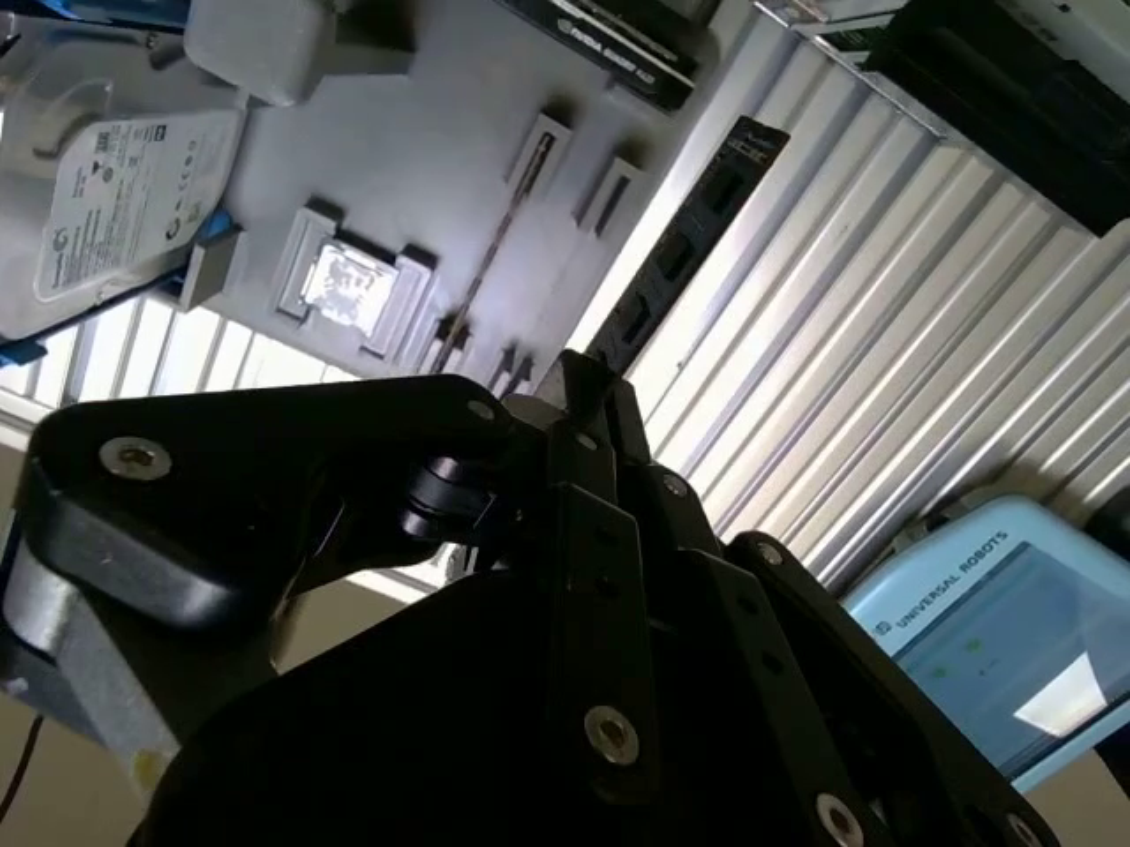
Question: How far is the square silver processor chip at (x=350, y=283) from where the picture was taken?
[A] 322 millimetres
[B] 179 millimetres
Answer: A

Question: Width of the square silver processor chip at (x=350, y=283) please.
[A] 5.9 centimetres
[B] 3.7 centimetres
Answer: B

